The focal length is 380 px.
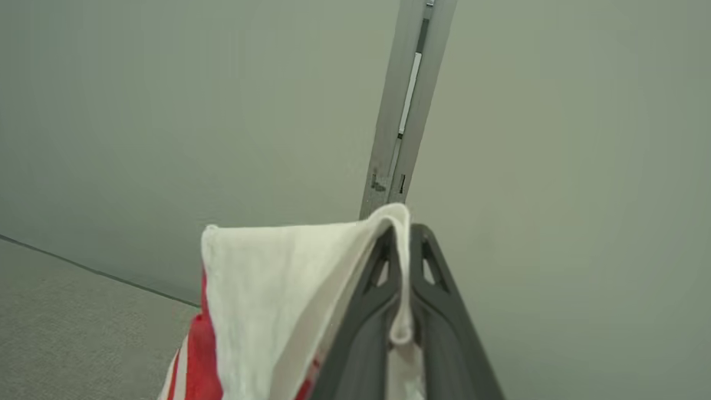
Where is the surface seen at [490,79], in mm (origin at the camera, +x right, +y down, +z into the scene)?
(150, -134, 407)

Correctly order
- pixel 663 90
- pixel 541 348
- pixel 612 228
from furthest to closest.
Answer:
pixel 541 348 > pixel 612 228 > pixel 663 90

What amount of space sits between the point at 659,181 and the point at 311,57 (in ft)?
1.385

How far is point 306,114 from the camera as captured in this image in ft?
1.572

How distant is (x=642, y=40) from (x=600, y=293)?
30.6 cm

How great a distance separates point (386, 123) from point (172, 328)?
12.53 inches

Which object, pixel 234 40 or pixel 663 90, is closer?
pixel 663 90

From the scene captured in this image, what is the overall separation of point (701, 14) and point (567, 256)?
294 mm

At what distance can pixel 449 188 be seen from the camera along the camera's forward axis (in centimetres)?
47.6

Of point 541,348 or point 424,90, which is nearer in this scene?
point 424,90

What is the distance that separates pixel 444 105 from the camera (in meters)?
0.436

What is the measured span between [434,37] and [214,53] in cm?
26.7

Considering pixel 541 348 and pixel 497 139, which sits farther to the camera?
pixel 541 348

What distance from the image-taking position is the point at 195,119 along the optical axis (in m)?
0.529

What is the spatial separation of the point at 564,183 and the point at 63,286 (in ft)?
1.780

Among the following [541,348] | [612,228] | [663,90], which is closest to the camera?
[663,90]

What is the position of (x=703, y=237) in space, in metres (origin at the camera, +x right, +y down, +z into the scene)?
(0.409, 0.044, 0.396)

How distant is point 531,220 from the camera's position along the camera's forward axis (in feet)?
1.484

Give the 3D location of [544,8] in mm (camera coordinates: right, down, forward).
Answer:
(192, -197, 366)

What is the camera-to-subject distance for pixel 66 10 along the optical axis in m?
0.530

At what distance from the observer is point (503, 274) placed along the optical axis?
0.495m

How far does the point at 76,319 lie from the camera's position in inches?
14.07

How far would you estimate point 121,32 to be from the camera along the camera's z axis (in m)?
0.514
